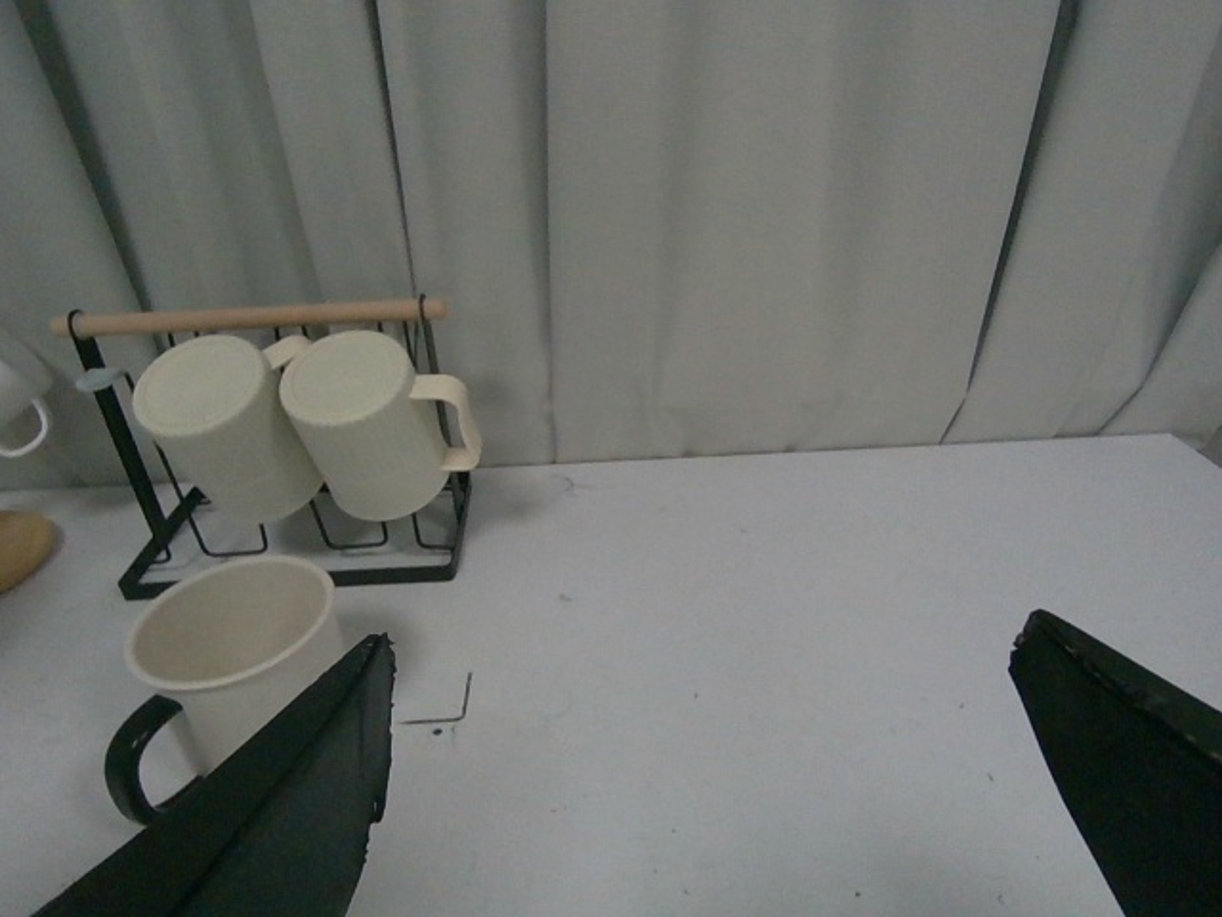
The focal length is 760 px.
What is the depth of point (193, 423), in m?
0.42
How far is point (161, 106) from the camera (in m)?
0.46
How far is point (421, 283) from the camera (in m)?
0.53
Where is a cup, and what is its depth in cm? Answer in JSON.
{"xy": [354, 396], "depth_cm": 42.2}
